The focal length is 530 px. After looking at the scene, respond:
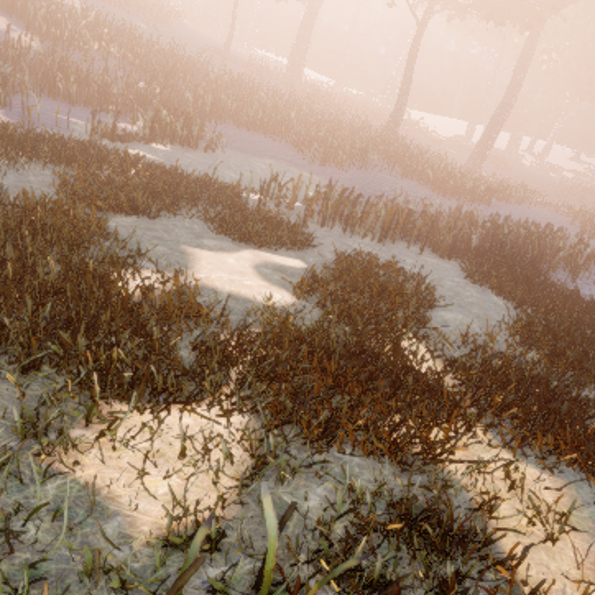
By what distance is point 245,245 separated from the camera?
37.1 feet

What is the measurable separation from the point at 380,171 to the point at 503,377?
2364 cm

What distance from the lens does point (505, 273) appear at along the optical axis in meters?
14.9

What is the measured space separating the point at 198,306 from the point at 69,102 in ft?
61.5

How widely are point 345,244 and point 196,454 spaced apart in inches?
392

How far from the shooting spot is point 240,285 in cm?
913

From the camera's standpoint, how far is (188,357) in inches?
255

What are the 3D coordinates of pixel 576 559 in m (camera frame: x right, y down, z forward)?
(2.64, 2.49, 4.62)

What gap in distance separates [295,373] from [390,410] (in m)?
1.23

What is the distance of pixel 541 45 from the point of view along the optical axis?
58.8 metres

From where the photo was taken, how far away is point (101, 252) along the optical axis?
353 inches

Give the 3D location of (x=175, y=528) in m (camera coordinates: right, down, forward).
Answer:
(-0.95, 1.82, 3.94)

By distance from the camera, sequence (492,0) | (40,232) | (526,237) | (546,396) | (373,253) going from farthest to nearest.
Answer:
(492,0) → (526,237) → (373,253) → (40,232) → (546,396)

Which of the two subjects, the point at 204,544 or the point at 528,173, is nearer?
the point at 204,544

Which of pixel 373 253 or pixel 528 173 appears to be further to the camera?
pixel 528 173

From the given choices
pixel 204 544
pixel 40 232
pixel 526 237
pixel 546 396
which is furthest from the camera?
pixel 526 237

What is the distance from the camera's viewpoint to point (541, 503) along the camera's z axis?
5208 mm

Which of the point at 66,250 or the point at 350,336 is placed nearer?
the point at 350,336

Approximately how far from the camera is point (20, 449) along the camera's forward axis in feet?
13.4

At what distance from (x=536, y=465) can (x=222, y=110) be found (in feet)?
83.3

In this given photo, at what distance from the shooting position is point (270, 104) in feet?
106

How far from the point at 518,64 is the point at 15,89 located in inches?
1431

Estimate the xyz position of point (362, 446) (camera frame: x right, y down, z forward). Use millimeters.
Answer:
(698, 1607, 5431)
